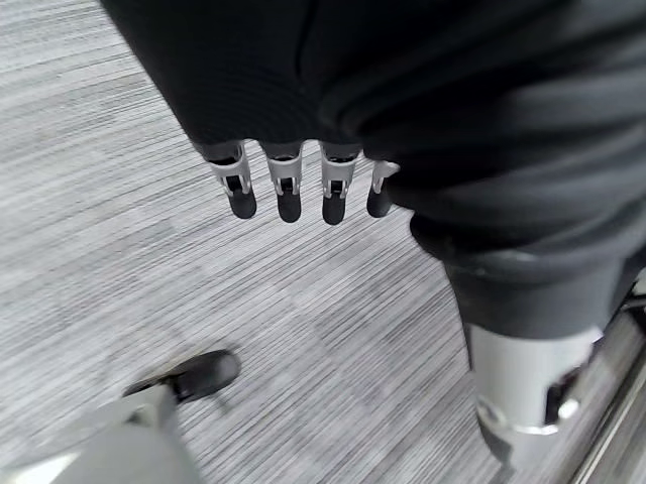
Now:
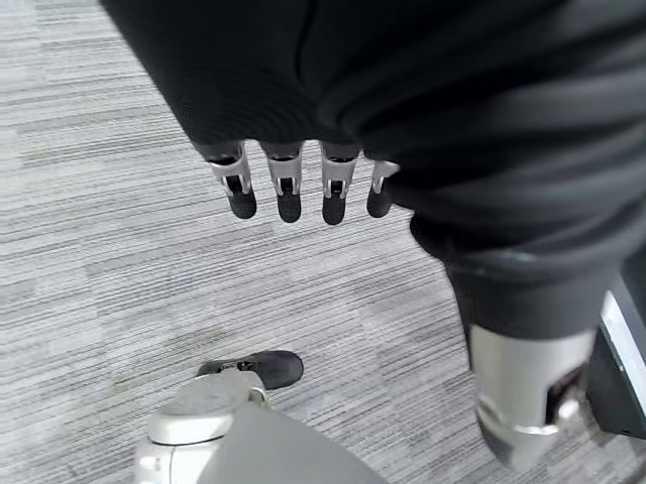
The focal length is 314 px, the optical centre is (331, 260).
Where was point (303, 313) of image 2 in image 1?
[226, 306]
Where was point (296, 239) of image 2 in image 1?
[200, 231]
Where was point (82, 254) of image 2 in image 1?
out of view
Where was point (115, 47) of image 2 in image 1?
out of view
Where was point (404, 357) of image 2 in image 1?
[343, 322]
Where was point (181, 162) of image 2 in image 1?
[40, 175]
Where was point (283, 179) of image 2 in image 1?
on the gripper
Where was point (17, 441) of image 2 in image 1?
out of view
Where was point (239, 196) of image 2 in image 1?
on the gripper
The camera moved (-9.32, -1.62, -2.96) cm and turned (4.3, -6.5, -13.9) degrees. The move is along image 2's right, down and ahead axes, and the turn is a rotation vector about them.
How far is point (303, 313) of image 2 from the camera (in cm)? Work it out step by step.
In image 1: (226, 306)
Lens distortion: small
Without the rotation = (226, 306) rotated by (-4.3, 6.5, 13.9) degrees = (253, 306)
Parallax in x = 253 - 303 = -50 px
Pixels from centre = 253 - 331 = -78 px
Depth = (focal length × move right - pixels from centre × move ahead) / parallax = (314 × (-9.32) - (-78) × (-2.96)) / (-50) = (-2926.48 - 230.88) / (-50) = -3157.36 / (-50) = 63.1 cm
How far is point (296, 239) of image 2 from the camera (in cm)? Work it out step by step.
In image 1: (200, 231)
Lens distortion: small
Without the rotation = (200, 231) rotated by (-4.3, 6.5, 13.9) degrees = (248, 230)
Parallax in x = 248 - 296 = -48 px
Pixels from centre = 248 - 331 = -83 px
Depth = (focal length × move right - pixels from centre × move ahead) / parallax = (314 × (-9.32) - (-83) × (-2.96)) / (-48) = (-2926.48 - 245.68) / (-48) = -3172.16 / (-48) = 66.1 cm
